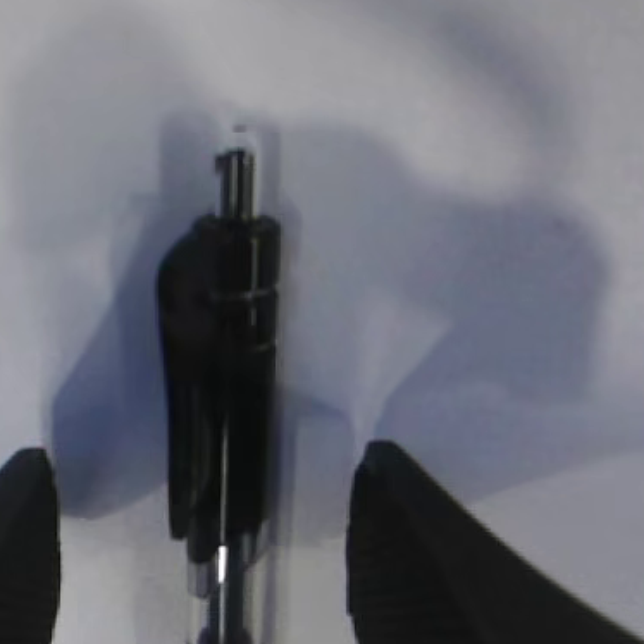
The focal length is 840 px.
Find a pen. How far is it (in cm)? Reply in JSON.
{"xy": [226, 431], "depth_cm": 11.1}
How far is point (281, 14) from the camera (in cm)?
10.1
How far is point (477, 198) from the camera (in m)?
0.107
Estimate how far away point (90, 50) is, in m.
0.104
